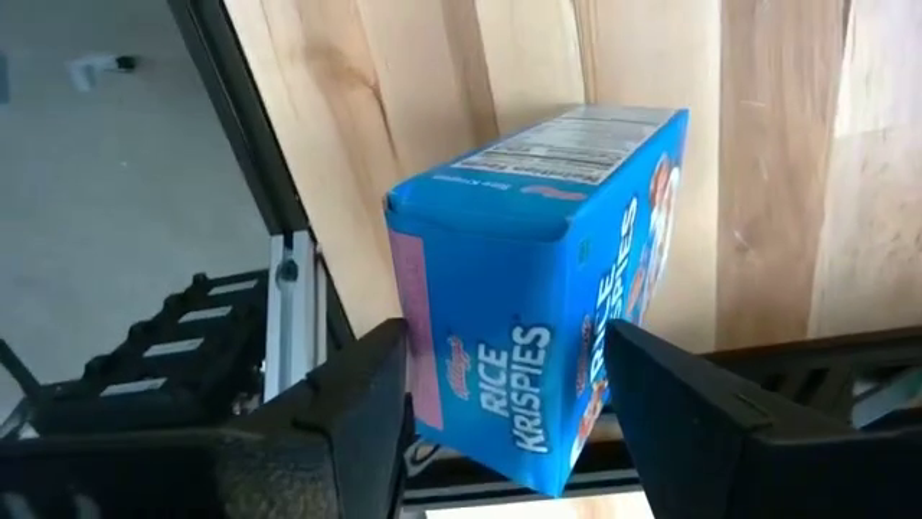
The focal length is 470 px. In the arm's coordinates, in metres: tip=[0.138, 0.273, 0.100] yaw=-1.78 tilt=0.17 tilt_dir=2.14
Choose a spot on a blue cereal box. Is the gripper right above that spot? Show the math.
Blue cereal box: at (529, 225)
Where the gripper would land: (517, 340)
Offset right in the image ~ 0.001 m
Offset up in the image ~ 0.035 m
Image right, in the arm's axes = (cos(yaw), sin(yaw)) = (cos(-1.78), sin(-1.78)) = (-0.208, -0.978)
Image up, in the arm's axes = (-sin(yaw), cos(yaw)) = (0.978, -0.208)
Move = offset right * image right + offset up * image up = 0.001 * (-0.208, -0.978) + 0.035 * (0.978, -0.208) = (0.034, -0.008) m
Target = tip + move = (0.138, 0.273) + (0.034, -0.008) = (0.172, 0.265) m
Length of the move = sqrt(0.034**2 + (-0.008)**2) = 0.035 m
Lined up (within 0.02 m)? 0.035 >= 0.02, so no
